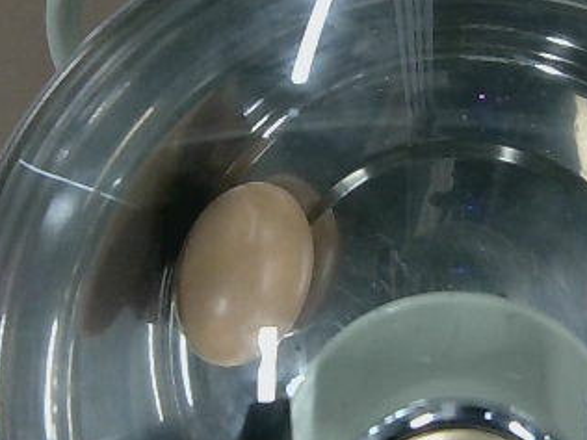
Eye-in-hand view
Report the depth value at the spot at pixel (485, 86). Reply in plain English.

Relative to the camera, the spot at pixel (485, 86) sits at a depth of 25.8 cm.

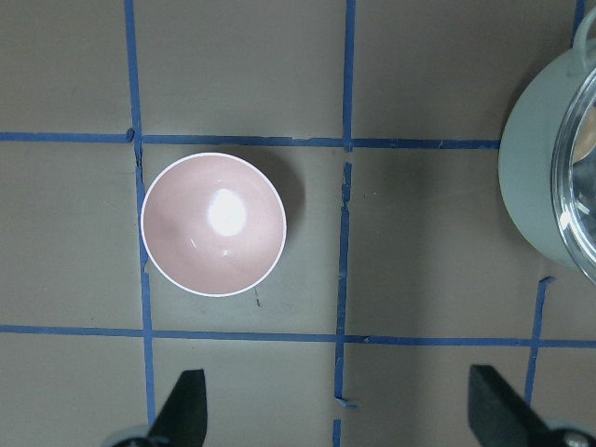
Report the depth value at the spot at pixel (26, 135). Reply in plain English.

Relative to the camera, the spot at pixel (26, 135) sits at a depth of 50.5 cm.

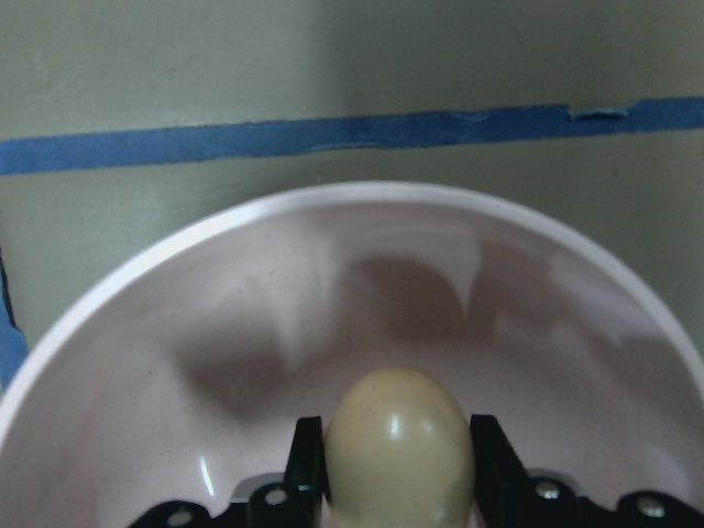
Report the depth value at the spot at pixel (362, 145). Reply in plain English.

Relative to the camera, the spot at pixel (362, 145) sits at a depth of 16.7 cm.

